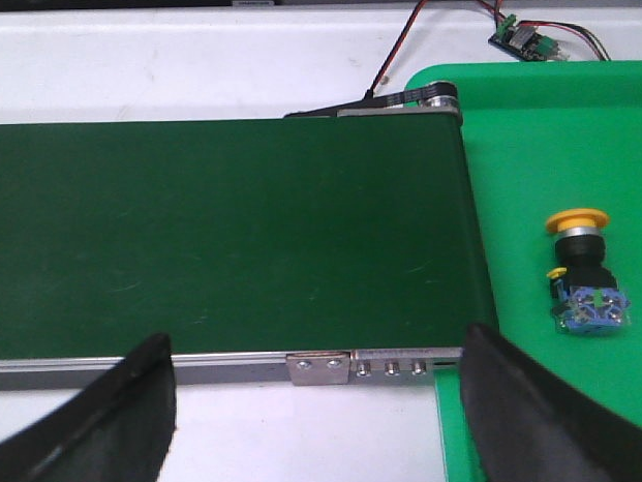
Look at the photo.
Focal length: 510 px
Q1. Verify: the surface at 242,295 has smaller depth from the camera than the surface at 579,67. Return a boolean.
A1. true

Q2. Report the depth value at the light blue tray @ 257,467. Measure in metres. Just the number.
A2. not found

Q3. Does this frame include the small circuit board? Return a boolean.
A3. true

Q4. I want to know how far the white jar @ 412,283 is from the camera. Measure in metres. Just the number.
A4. not in the image

